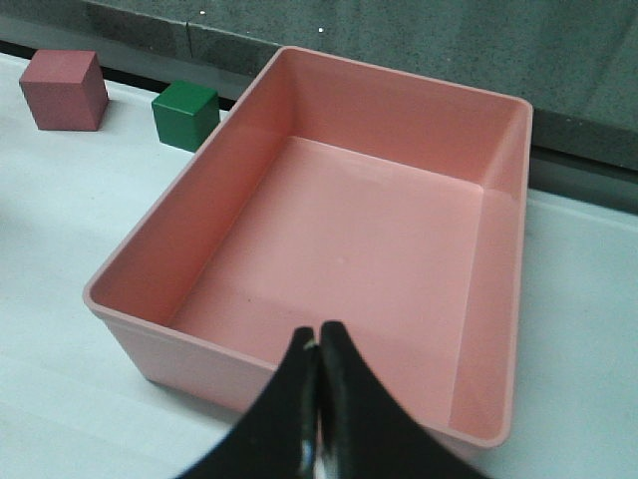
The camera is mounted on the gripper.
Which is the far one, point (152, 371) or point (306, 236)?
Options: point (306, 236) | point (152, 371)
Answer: point (306, 236)
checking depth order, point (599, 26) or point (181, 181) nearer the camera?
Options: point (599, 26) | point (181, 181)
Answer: point (181, 181)
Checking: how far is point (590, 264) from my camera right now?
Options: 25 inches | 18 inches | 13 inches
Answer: 18 inches
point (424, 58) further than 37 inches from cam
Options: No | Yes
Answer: No
